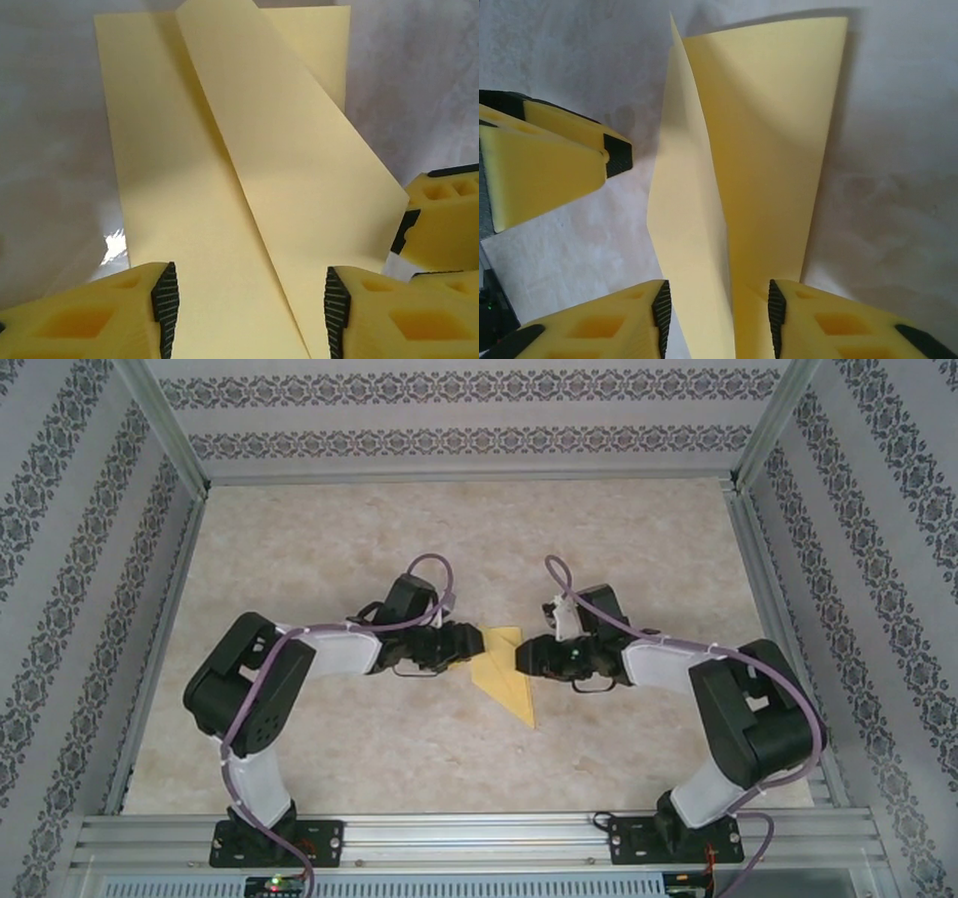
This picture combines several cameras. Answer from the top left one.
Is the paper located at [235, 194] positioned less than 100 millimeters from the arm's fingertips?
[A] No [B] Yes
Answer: [B] Yes
